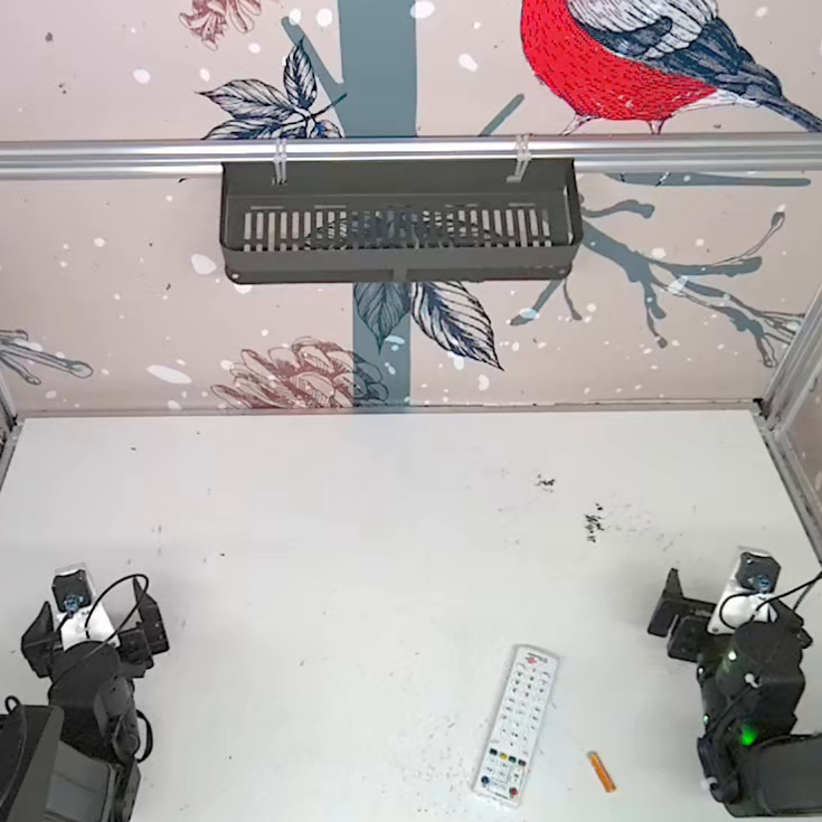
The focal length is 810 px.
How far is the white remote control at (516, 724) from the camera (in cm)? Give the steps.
Opposite edges: (499, 800), (534, 649)
True size ≈ 17.7 cm
Size in pixels = sqrt((534 - 499)^2 + (800 - 649)^2) = 155 px
Distance from the camera = focal length * true size / size in pixels = 810 * 17.7 / 155 = 92.5 cm
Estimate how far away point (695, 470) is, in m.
1.177
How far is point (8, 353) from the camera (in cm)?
122.5
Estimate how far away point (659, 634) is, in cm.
88.2
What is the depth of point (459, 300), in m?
1.166
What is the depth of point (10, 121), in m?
0.947
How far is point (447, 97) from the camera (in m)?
0.945
